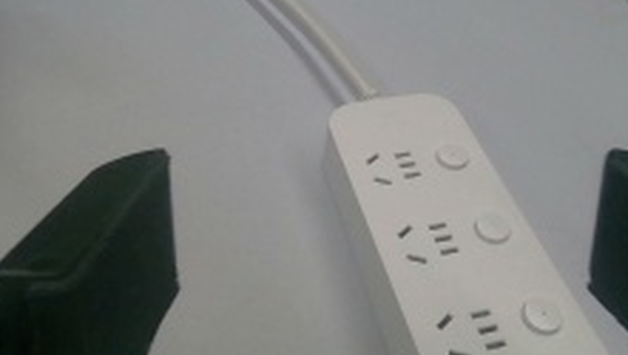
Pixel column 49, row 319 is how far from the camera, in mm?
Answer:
64 mm
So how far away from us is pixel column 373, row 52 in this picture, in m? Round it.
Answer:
0.38 m
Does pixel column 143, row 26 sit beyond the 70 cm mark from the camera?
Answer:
no
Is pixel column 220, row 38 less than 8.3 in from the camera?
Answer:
no
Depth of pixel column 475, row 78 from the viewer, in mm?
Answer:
369 mm
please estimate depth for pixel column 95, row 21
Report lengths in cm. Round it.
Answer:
38 cm
